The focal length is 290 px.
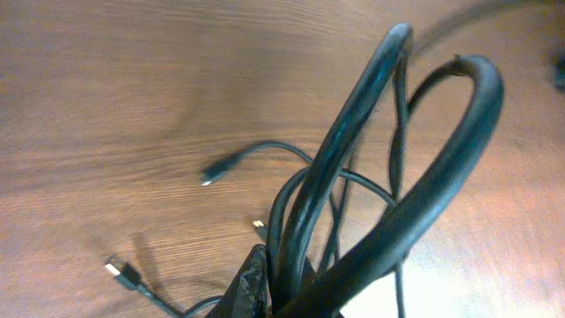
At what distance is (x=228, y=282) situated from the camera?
0.268 m

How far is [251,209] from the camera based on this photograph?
29.0 centimetres

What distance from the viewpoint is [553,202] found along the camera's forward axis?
45.2 centimetres

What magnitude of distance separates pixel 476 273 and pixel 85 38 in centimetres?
52.4

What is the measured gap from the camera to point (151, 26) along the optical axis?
29.7 centimetres

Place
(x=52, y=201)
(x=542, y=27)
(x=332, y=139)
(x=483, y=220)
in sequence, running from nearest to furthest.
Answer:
(x=332, y=139)
(x=52, y=201)
(x=483, y=220)
(x=542, y=27)

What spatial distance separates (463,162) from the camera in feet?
0.198

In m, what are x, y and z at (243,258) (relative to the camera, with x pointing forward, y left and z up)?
(0.277, 0.039, -0.096)

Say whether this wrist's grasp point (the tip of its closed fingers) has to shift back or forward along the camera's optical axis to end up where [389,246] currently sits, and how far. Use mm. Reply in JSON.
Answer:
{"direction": "back", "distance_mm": 35}

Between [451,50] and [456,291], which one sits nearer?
[456,291]

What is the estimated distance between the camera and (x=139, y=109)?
0.275m

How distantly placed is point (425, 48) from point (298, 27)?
0.206 metres

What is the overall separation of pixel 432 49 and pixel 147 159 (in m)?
0.425

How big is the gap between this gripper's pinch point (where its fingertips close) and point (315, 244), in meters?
0.219

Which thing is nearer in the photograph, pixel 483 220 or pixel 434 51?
pixel 483 220

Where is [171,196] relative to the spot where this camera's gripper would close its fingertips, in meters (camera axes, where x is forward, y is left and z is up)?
(0.173, 0.103, -0.001)

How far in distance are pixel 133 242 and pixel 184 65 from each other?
0.180 meters

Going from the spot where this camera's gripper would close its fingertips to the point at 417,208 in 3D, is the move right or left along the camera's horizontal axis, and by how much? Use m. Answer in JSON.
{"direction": "right", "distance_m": 0.029}

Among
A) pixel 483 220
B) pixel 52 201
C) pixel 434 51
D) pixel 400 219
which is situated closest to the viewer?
pixel 400 219

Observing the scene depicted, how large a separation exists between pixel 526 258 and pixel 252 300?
507 millimetres

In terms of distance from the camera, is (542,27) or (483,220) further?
(542,27)

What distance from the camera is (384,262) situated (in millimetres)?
61

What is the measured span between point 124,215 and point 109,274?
0.049 metres

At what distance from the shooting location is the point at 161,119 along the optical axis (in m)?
0.280

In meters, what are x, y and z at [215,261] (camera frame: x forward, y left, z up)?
(0.268, 0.063, -0.096)

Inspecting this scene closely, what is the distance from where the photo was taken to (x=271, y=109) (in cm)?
32.2

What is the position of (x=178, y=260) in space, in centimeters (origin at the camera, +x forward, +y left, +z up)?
(25.8, 9.5, -9.1)
